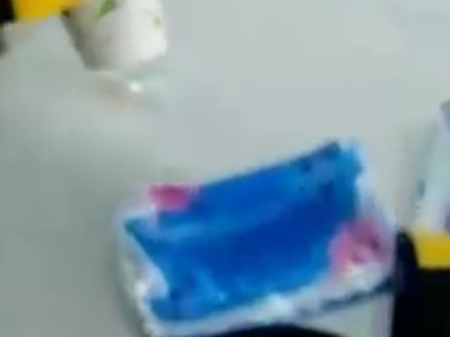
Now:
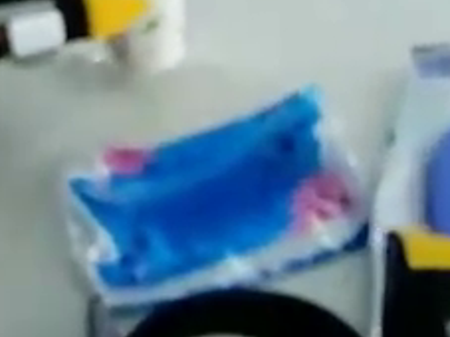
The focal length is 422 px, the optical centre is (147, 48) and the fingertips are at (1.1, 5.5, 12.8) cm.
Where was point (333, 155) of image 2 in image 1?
[370, 206]
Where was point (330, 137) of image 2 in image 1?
[368, 189]
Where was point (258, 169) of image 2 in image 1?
[299, 214]
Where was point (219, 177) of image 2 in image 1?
[262, 220]
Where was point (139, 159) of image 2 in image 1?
[185, 197]
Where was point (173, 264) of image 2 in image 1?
[218, 301]
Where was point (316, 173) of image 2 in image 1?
[351, 220]
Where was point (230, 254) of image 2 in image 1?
[272, 293]
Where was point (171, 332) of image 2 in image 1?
out of view
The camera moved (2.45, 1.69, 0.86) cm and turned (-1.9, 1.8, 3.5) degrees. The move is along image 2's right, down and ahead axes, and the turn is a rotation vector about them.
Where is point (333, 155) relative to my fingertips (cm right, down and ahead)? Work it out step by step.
Match in image 1: (370, 206)
Lens distortion: too large to triangulate
Estimated depth ≈ 18.8 cm
Right of the camera ≈ 9.1 cm
Down from the camera ≈ 5.3 cm
Offset = (right, down, depth) - fingertips = (9.1, 5.3, 18.8) - (1.1, 5.5, 12.8) = (8.0, -0.2, 6.0) cm
Between the fingers? no
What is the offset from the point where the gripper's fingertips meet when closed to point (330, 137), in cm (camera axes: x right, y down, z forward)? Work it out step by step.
Match in image 1: (368, 189)
Lens distortion: too large to triangulate
Estimated depth ≈ 18.8 cm
Right of the camera ≈ 8.8 cm
Down from the camera ≈ 4.3 cm
Offset = (right, down, depth) - fingertips = (8.8, 4.3, 18.8) - (1.1, 5.5, 12.8) = (7.7, -1.2, 6.0) cm
Between the fingers? no
